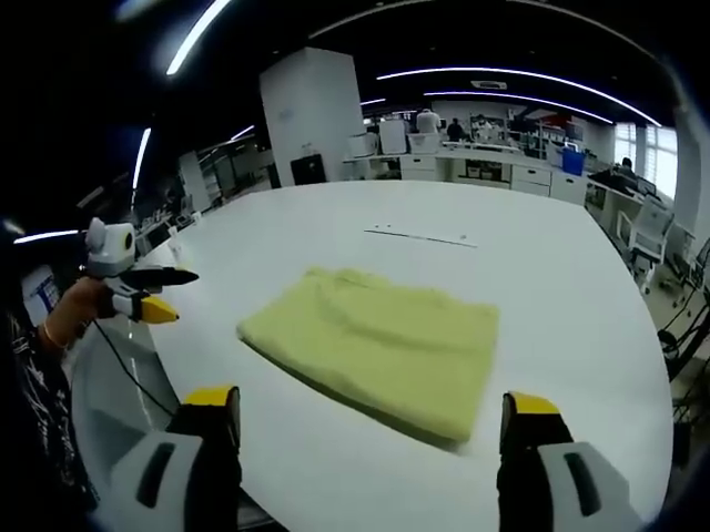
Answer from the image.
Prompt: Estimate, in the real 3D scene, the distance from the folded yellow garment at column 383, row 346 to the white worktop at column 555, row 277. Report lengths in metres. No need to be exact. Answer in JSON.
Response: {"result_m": 0.36}

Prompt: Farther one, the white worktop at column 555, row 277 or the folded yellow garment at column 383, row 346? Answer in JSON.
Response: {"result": "white worktop"}

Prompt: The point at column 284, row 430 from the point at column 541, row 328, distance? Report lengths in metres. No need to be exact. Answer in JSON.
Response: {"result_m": 0.36}

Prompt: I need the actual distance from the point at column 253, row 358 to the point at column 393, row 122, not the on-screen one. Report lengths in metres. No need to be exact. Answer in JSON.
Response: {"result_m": 2.54}

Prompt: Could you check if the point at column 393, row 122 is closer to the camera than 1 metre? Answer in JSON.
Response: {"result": false}

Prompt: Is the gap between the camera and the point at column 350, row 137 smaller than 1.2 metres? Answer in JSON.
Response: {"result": false}

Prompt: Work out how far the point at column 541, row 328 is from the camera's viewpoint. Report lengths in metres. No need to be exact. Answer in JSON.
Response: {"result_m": 0.27}

